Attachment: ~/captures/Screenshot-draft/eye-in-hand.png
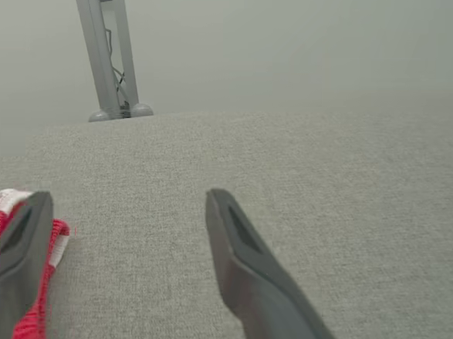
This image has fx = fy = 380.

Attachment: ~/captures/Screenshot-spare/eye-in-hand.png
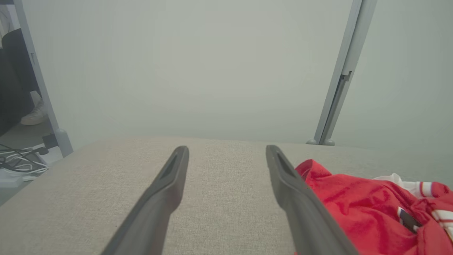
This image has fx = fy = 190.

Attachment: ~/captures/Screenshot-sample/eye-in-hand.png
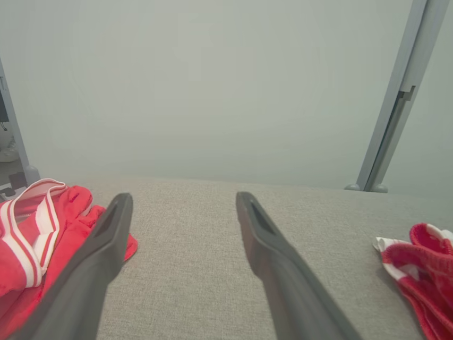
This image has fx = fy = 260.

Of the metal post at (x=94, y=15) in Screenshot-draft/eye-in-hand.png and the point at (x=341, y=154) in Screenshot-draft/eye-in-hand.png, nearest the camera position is the point at (x=341, y=154) in Screenshot-draft/eye-in-hand.png.
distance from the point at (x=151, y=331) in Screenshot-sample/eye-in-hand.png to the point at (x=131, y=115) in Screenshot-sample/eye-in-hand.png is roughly 59.1 cm
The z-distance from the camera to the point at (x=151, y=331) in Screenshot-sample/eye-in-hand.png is 19.7 cm.
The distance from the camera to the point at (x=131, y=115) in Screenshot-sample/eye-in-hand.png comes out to 68.1 cm.
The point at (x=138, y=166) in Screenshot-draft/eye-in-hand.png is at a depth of 28.3 cm.
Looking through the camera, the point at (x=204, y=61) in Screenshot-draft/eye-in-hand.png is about 64.4 cm away.
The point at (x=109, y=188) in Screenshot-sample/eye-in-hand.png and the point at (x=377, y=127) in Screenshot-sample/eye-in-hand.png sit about 65.3 cm from each other.
